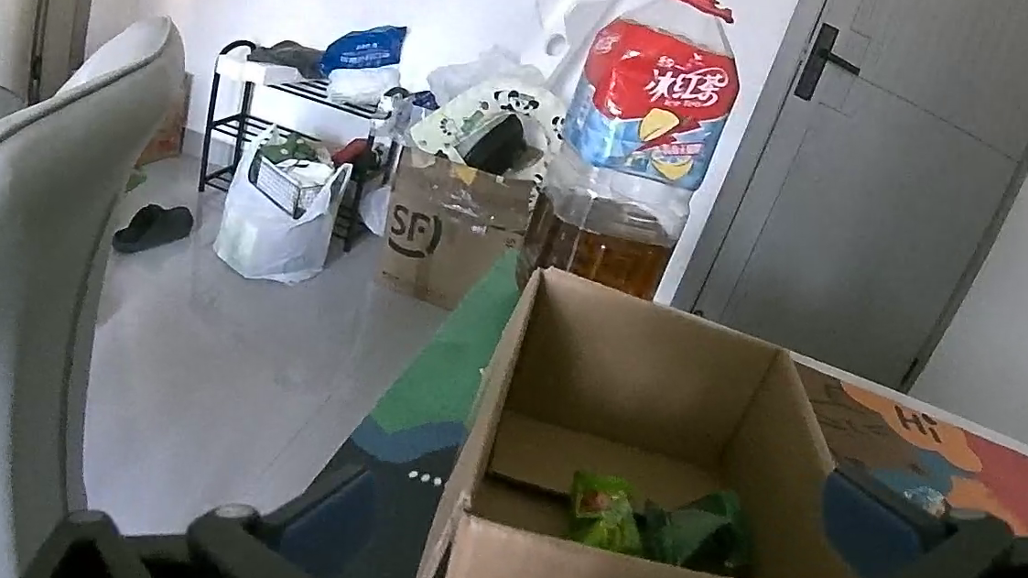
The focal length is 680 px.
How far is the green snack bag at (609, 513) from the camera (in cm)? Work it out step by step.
True size ≈ 3.2 cm
Edges: (570, 506), (634, 518)
Size in the image = sqrt((634 - 570)^2 + (518 - 506)^2) = 65 px
Distance from the camera = focal length * true size / size in the image = 680 * 3.2 / 65 = 33.5 cm
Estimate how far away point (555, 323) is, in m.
0.386
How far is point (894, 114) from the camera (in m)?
1.804
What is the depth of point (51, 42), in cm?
176.9
